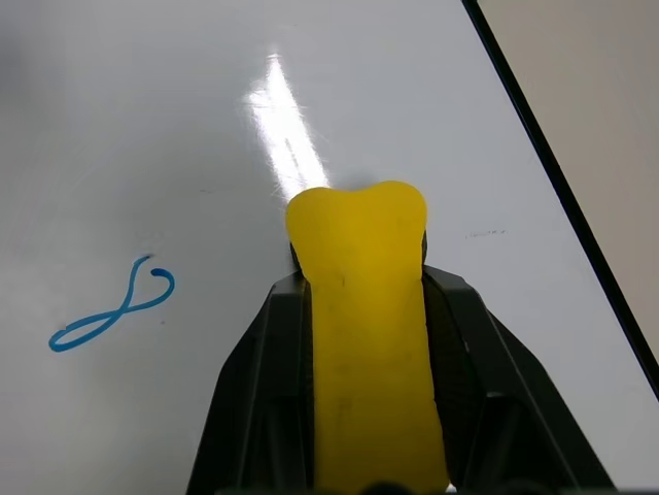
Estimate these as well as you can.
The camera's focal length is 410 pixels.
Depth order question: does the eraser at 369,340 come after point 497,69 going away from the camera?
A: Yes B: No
B: No
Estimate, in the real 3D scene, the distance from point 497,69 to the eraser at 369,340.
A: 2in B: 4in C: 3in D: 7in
B: 4in
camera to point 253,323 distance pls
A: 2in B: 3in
B: 3in
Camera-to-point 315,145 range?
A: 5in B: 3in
A: 5in
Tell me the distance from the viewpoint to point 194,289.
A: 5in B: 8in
A: 5in
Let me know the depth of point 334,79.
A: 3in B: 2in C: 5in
C: 5in
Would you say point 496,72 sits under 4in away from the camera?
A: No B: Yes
A: No
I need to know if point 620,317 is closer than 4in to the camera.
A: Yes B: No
B: No
